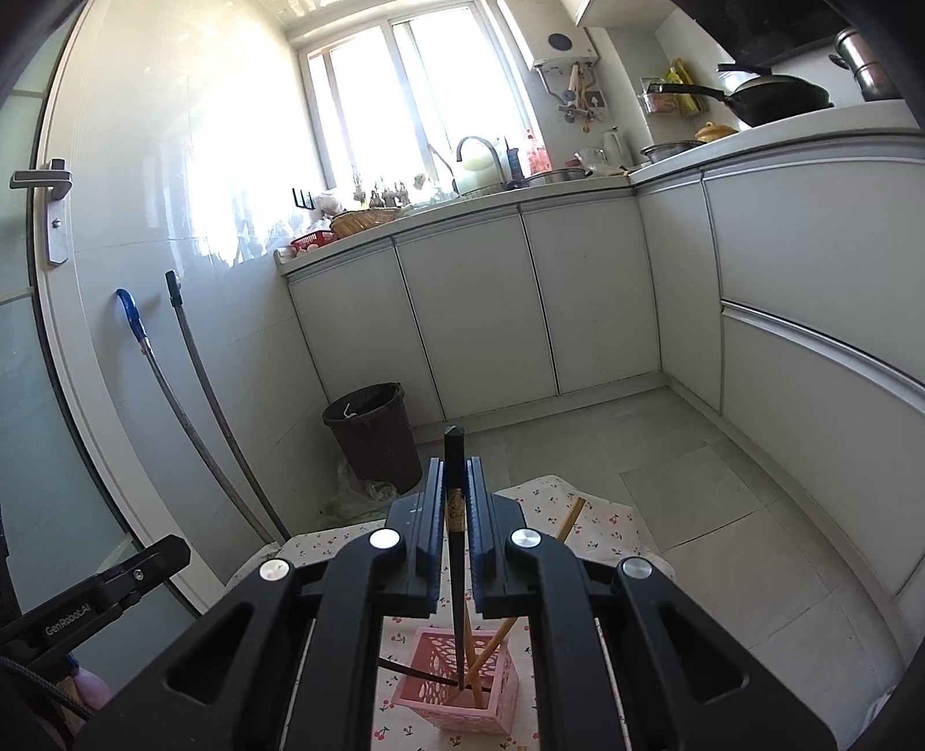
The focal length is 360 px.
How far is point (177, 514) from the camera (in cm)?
48.3
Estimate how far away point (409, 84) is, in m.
1.345
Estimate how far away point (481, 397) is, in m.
1.227
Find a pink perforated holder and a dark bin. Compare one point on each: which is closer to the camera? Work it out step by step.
Pink perforated holder: pixel (435, 653), depth ≈ 22.9 cm
Dark bin: pixel (374, 437), depth ≈ 97.1 cm
Depths: 22.9 < 97.1
Closer: pink perforated holder
